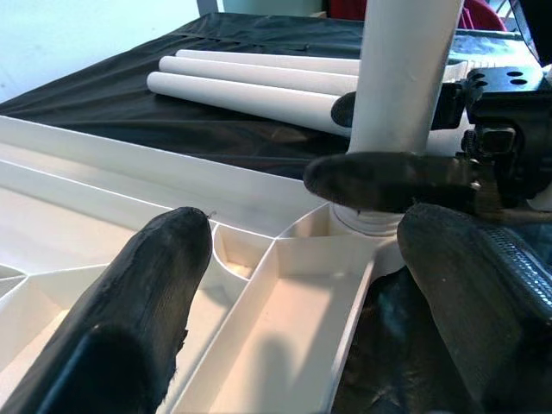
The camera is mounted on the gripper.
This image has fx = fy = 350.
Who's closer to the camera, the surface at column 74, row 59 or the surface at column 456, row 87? surface at column 456, row 87
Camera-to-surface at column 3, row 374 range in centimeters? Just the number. 16.1
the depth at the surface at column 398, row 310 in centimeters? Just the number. 19.2
